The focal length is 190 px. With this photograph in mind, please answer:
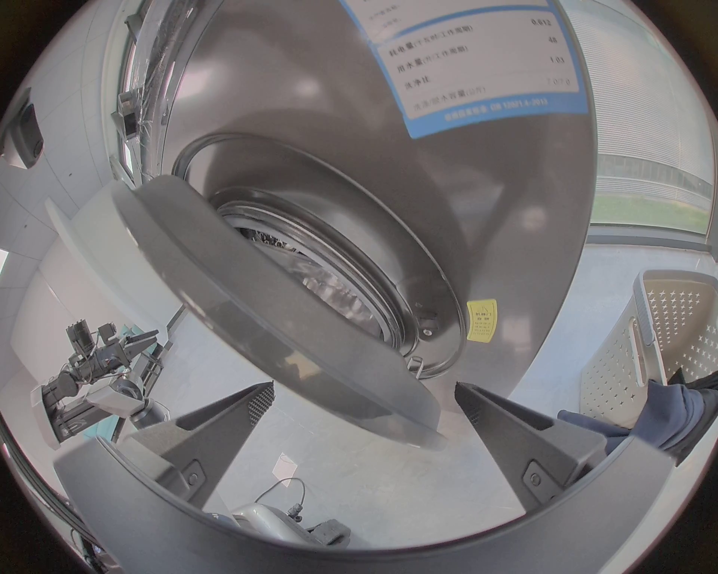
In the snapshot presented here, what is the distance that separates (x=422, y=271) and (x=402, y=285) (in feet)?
0.076

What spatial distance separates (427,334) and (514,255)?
0.108 meters

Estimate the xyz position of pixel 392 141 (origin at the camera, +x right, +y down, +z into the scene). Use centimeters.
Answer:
(1.2, -5.3, 6.0)

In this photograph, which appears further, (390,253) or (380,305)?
(380,305)

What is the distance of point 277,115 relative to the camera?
0.211ft

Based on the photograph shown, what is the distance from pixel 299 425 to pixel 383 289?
2.384ft

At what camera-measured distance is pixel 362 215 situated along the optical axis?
0.097 metres

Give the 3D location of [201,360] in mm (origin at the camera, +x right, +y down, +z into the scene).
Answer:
(-1284, 605, 1256)

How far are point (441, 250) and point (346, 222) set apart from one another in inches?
2.13

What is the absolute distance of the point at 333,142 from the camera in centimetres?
6.9

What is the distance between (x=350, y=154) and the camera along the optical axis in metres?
0.071

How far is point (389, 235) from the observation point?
10.0 centimetres

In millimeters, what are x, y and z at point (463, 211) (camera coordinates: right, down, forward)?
(42, -30, 70)

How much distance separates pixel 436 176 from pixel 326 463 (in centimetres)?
73.4

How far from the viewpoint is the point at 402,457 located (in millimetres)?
415

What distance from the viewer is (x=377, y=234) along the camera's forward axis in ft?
0.339

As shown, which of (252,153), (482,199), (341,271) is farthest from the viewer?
(341,271)

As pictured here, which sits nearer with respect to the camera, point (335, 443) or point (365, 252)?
point (365, 252)

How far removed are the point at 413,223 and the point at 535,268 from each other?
6.2cm

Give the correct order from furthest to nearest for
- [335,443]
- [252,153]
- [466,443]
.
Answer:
1. [335,443]
2. [466,443]
3. [252,153]

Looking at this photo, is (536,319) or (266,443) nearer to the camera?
(536,319)

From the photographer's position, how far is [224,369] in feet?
3.454

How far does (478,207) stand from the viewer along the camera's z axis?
0.215 feet
